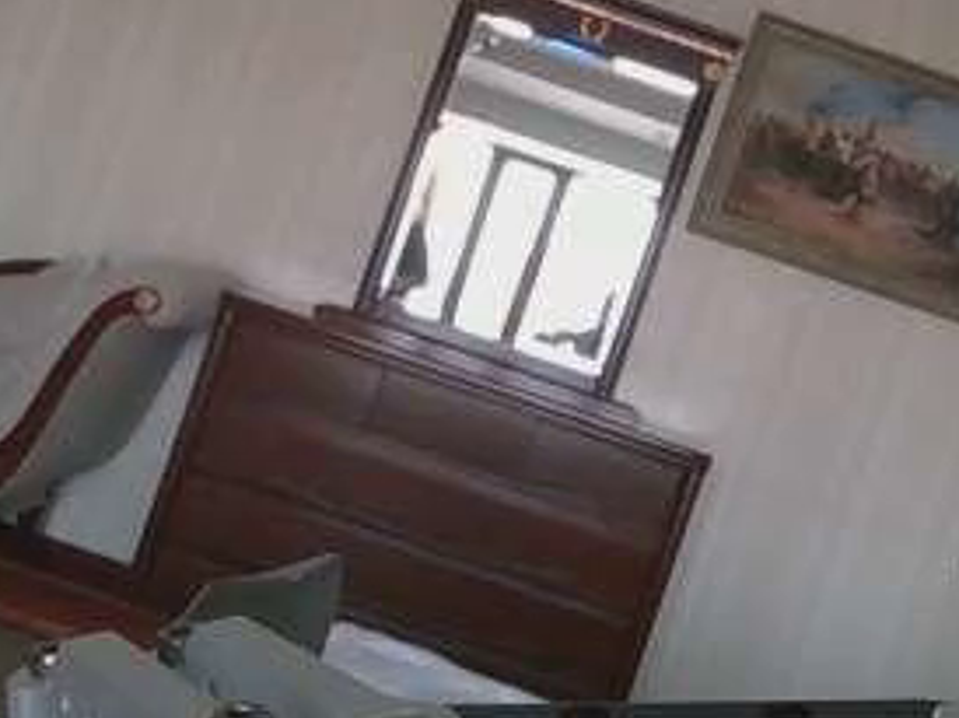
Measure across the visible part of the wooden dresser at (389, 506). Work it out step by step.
Actual size: about 110.3 cm
Opposite edges: (180, 435), (660, 600)
Size in pixels = sqrt((660 - 180)^2 + (600 - 435)^2) = 508 px
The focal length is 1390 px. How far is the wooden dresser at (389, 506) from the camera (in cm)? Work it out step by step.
Distance from the camera = focal length * actual size / size in pixels = 1390 * 110.3 / 508 = 301.8 cm
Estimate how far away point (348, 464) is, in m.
2.994
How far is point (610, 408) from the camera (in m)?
3.260
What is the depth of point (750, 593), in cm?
346.3
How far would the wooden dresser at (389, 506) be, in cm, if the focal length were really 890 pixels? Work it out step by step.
Distance from the camera = focal length * actual size / size in pixels = 890 * 110.3 / 508 = 193.2 cm
